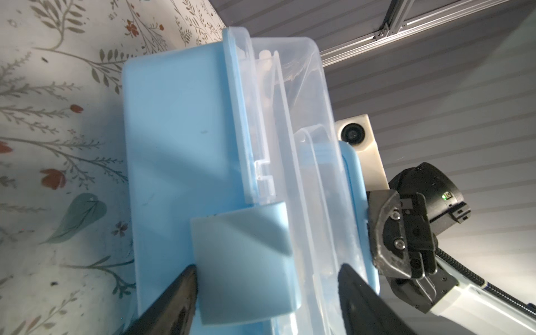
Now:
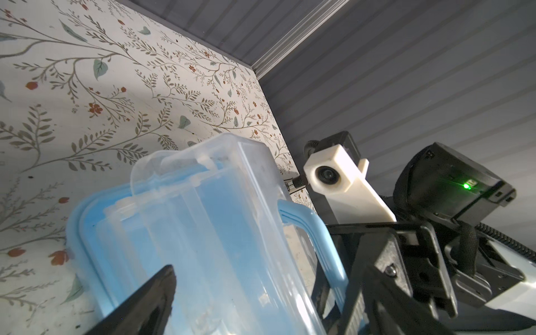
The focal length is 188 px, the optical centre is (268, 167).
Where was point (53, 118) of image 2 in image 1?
[87, 11]
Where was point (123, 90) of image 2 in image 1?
[160, 27]
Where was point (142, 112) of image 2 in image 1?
hidden
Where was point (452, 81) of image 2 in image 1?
[421, 146]
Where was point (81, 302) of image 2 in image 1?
[66, 249]
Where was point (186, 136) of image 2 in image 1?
hidden
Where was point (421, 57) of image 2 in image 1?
[402, 120]
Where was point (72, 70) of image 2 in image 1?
out of view
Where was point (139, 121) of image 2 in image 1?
hidden
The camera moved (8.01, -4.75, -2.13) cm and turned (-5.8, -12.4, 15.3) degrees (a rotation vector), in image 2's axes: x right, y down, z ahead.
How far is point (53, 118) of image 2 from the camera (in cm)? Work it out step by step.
Match in image 1: (87, 11)
Lens distortion: small, but non-square pixels can throw off triangulation
Depth: about 18.9 cm
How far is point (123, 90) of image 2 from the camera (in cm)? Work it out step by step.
Match in image 1: (160, 27)
Lens distortion: small, but non-square pixels can throw off triangulation
Depth: about 25.8 cm
